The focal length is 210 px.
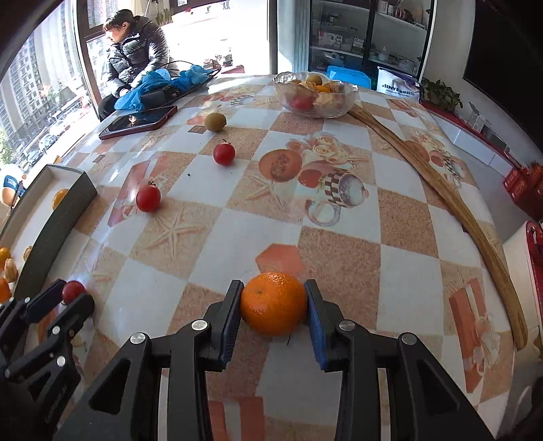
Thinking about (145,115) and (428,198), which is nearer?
(428,198)

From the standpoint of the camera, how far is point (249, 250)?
0.142 m

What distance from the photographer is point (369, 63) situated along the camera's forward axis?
1.070 m

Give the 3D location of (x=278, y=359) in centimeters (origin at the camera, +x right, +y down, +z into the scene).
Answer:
(0.2, 7.3, 10.4)

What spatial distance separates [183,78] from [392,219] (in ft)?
1.471

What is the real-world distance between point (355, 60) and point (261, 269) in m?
1.773

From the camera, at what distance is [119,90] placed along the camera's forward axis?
0.803 metres

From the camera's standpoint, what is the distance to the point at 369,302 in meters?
0.121

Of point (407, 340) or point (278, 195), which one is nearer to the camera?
point (407, 340)

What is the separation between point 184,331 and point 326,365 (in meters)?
0.054

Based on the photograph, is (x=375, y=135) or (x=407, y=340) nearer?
(x=407, y=340)

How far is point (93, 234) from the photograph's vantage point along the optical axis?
148mm

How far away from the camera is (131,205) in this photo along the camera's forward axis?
0.167 metres

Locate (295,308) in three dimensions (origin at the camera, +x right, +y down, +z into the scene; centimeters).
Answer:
(1.0, 3.6, 9.4)

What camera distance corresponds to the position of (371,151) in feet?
0.704

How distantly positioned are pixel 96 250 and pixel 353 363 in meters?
0.205

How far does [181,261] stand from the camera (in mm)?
137
